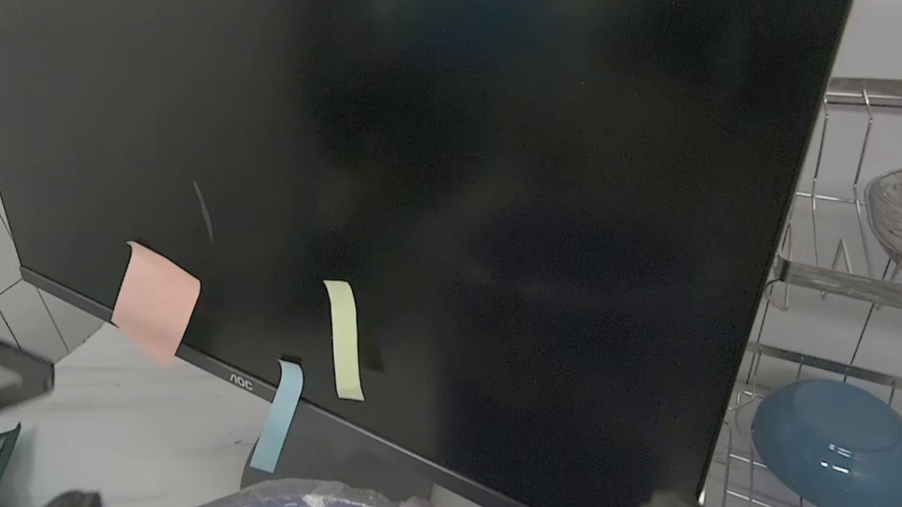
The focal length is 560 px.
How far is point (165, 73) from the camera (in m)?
0.353
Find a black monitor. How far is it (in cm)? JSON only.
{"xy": [423, 44], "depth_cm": 26.2}
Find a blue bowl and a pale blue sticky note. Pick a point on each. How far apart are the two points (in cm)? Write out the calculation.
Blue bowl: pixel (842, 449), depth ≈ 44.1 cm
Pale blue sticky note: pixel (289, 390), depth ≈ 39.7 cm
Offset in the image plane ≈ 43.2 cm
Depth offset = 44.1 − 39.7 = 4.4 cm
Straight-line distance = √(offset in the image plane² + depth offset²) = √(43.2² + 4.4²) = 43.4 cm
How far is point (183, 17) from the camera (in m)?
0.329
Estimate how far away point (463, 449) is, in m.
0.344
